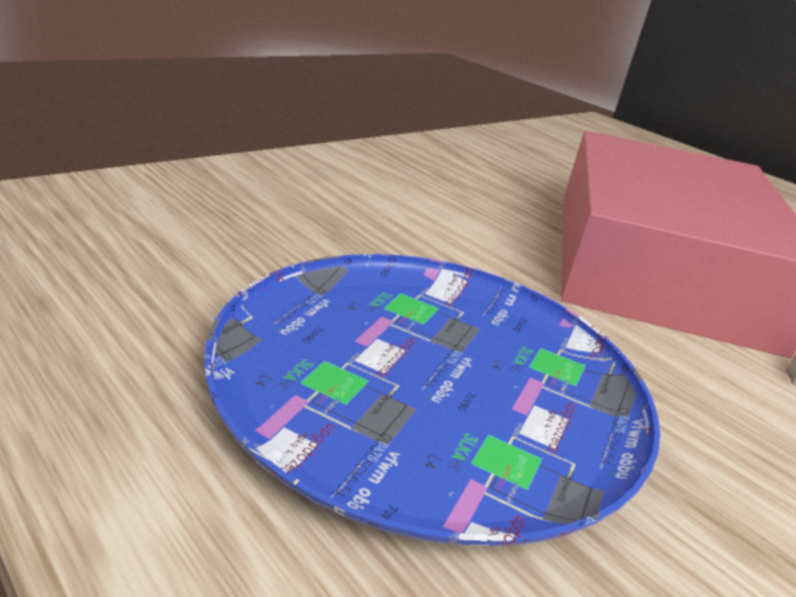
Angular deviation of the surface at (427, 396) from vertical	90°
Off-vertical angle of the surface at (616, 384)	64°
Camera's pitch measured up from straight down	60°
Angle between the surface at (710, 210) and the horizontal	0°
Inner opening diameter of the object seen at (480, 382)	22 cm
